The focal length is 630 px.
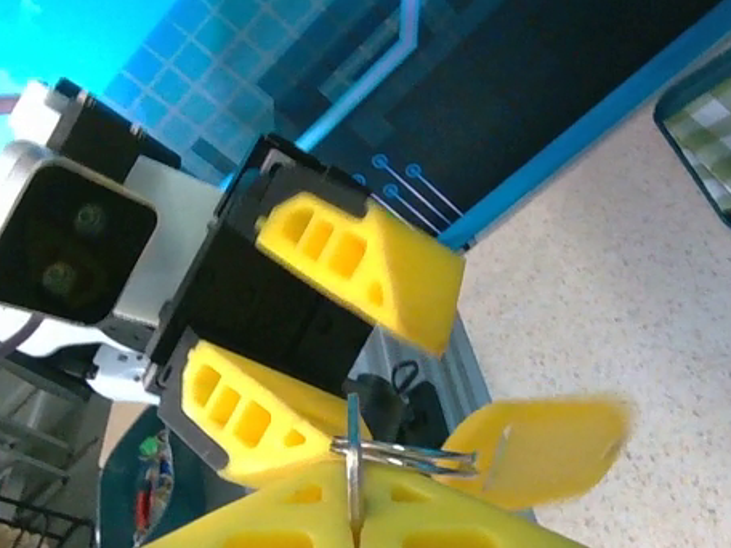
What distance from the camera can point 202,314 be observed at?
0.654ft

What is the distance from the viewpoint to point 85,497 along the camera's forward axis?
10.122ft

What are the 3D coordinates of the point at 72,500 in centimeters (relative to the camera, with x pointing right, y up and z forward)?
(-149.6, -115.9, 317.0)

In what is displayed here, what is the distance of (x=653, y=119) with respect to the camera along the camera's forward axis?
2.030 feet

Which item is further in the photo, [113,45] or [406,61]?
[406,61]

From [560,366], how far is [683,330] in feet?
0.35

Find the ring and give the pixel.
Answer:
[388,452]

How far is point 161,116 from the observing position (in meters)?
0.67

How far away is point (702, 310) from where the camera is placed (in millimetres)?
491

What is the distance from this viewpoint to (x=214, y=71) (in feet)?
2.12

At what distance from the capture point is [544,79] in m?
0.70

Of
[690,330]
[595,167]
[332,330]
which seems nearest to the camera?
[332,330]

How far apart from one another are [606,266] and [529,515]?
231 mm

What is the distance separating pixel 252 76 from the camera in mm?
655

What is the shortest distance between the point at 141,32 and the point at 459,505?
0.64 m

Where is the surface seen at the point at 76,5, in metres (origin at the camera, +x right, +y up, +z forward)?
(-0.279, 0.259, 0.590)

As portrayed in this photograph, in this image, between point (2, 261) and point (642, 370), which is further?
point (642, 370)

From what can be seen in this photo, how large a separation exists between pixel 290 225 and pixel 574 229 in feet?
1.69
